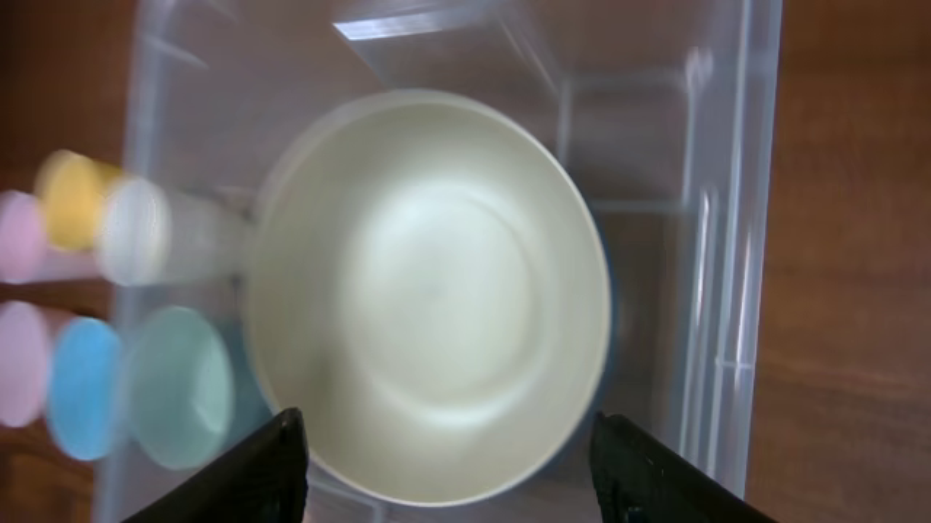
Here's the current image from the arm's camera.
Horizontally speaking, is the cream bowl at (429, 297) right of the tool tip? no
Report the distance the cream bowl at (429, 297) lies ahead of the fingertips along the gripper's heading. 0.179 m
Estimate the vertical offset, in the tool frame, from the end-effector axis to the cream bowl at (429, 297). down: 0.068 m
